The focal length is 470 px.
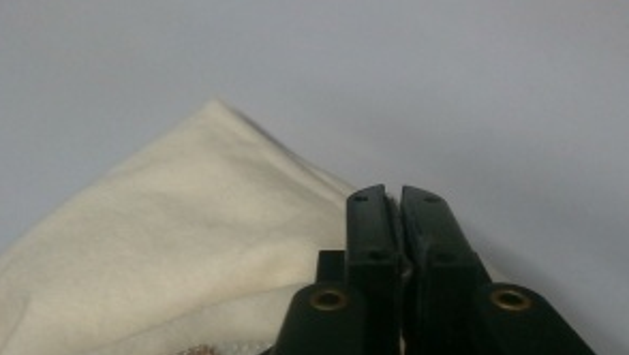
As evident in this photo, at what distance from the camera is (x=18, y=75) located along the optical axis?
0.22 m

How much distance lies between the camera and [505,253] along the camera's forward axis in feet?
0.42

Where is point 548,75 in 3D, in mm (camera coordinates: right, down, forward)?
(83, -36, 160)

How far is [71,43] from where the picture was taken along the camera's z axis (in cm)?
22.5

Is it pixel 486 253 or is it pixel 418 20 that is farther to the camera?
pixel 418 20

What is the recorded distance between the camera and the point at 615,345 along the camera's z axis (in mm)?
110

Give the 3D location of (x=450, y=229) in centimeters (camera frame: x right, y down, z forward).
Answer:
(2.6, 1.0, 8.6)

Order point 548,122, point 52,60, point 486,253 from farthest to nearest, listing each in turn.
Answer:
point 52,60 → point 548,122 → point 486,253

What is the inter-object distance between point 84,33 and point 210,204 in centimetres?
12.6

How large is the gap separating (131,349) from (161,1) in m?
0.17

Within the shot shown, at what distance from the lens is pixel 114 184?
172 mm

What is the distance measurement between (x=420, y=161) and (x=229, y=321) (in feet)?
0.26

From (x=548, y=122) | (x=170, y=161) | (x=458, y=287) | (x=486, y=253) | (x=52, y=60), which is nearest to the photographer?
(x=458, y=287)

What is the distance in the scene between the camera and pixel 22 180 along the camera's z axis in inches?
7.17

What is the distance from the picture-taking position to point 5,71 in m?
0.22

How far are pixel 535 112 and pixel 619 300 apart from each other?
0.07m

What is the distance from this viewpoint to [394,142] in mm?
157

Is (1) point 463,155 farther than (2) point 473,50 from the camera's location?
No

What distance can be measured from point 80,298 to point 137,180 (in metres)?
0.04

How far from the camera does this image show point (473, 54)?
17.3cm

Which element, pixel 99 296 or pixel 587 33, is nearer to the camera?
pixel 99 296

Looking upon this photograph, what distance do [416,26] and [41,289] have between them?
164 mm

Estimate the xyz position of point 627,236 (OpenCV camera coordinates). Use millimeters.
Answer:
(89, 17, 124)
